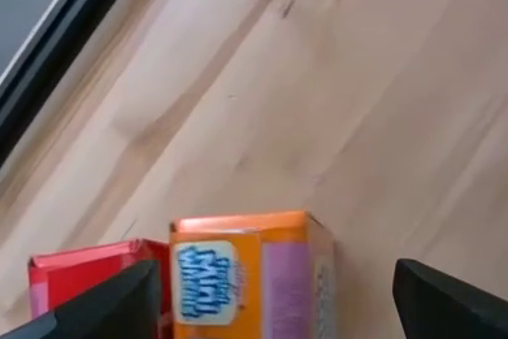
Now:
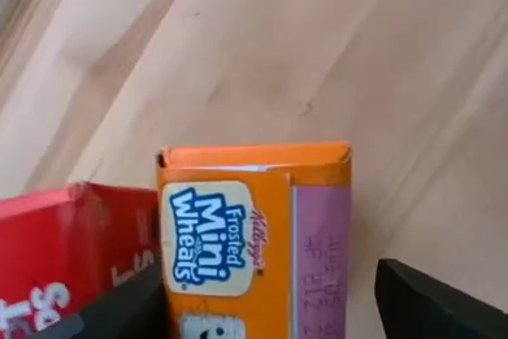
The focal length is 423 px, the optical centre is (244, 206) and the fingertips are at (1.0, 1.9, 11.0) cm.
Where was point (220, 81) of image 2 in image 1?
[247, 152]
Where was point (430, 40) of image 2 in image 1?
[431, 124]
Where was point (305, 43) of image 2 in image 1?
[323, 123]
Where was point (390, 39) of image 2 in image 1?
[396, 122]
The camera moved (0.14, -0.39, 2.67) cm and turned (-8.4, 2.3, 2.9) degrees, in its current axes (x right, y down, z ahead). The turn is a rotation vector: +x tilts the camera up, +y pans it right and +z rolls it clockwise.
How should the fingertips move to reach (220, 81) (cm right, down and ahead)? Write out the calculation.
Same point in image 1: (247, 152)
Lens distortion: small
With the camera's turn undone = (247, 152) rotated by (8.4, -2.3, -2.9) degrees = (225, 88)
Disparity in y = 88 - 81 = 7 px, too small to triangulate
Depth: about 20.6 cm
Right of the camera = (x - centre x) * depth / focal length = (220 - 244) * 20.6 / 423 = -1.2 cm
Down from the camera = (y - centre y) * depth / focal length = (81 - 206) * 20.6 / 423 = -6.1 cm
From the fingertips = (right, down, depth) - fingertips = (-1.2, -6.1, 20.6) - (1.0, 1.9, 11.0) = (-2.2, -8.0, 9.6) cm
Would closing now pinch that exact spot? no
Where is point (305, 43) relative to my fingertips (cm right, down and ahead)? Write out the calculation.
Same point in image 1: (323, 123)
Lens distortion: small, but there's too little parallax to triangulate reliably
Depth: about 19.7 cm
Right of the camera = (x - centre x) * depth / focal length = (305 - 244) * 19.7 / 423 = 2.8 cm
Down from the camera = (y - centre y) * depth / focal length = (43 - 206) * 19.7 / 423 = -7.6 cm
From the fingertips = (right, down, depth) - fingertips = (2.8, -7.6, 19.7) - (1.0, 1.9, 11.0) = (1.8, -9.5, 8.7) cm
Would closing now pinch that exact spot? no
